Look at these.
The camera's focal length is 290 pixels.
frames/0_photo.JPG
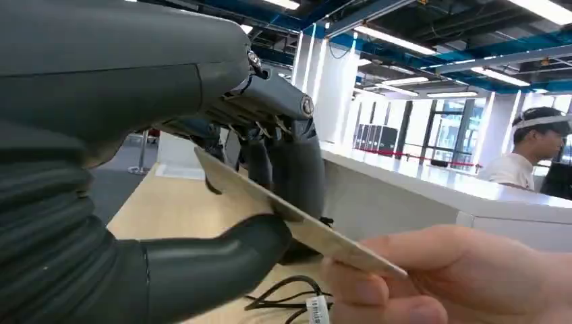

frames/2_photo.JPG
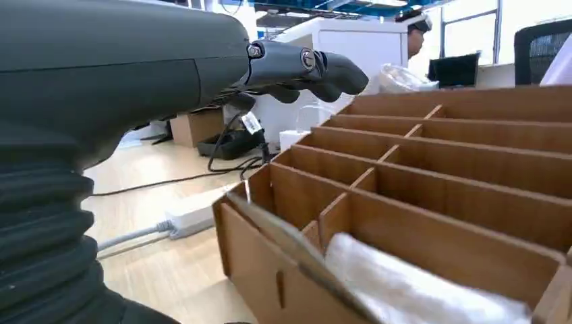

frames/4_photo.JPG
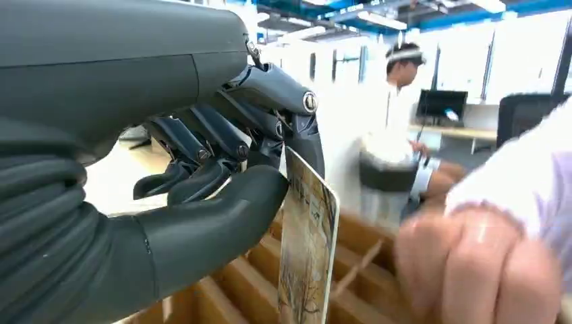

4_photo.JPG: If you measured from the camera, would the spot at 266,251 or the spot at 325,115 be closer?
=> the spot at 266,251
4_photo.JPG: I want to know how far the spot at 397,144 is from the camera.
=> roughly 43.5 cm
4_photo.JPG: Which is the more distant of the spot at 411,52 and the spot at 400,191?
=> the spot at 411,52
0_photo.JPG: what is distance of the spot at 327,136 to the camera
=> roughly 320.1 cm
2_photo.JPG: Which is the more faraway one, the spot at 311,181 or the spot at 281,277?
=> the spot at 311,181
